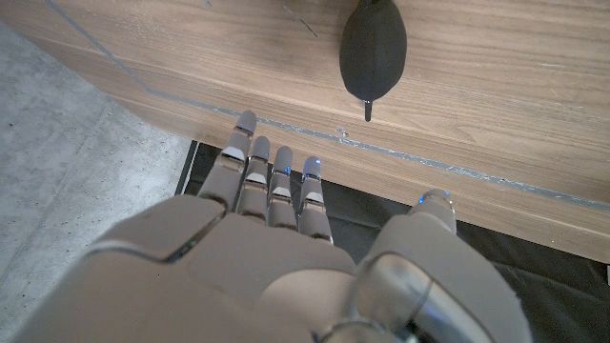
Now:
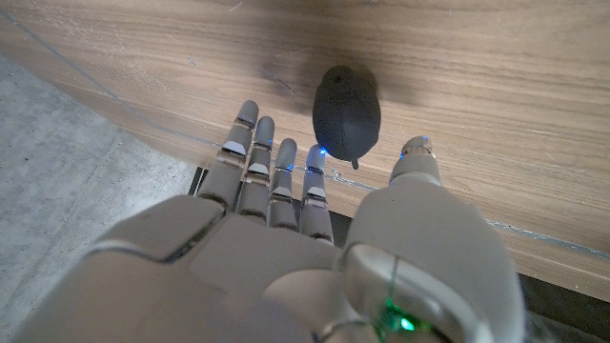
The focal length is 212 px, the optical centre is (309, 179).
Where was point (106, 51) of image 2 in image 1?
out of view
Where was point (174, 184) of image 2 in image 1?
[167, 159]
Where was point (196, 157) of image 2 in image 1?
[192, 128]
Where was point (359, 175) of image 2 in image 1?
[366, 134]
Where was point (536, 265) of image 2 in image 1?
[520, 221]
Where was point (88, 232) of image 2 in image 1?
[81, 206]
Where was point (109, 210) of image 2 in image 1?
[101, 183]
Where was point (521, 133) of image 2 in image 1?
[532, 68]
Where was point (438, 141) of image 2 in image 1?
[453, 84]
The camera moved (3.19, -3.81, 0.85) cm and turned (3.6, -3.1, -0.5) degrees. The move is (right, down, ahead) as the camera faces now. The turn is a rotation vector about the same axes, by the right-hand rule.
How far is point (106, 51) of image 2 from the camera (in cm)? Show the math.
In image 1: out of view, so can't triangulate
Depth ≈ 25.3 cm
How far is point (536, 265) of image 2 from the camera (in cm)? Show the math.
In image 1: (520, 221)
Lens distortion: small, but non-square pixels can throw off triangulation
Depth ≈ 40.4 cm
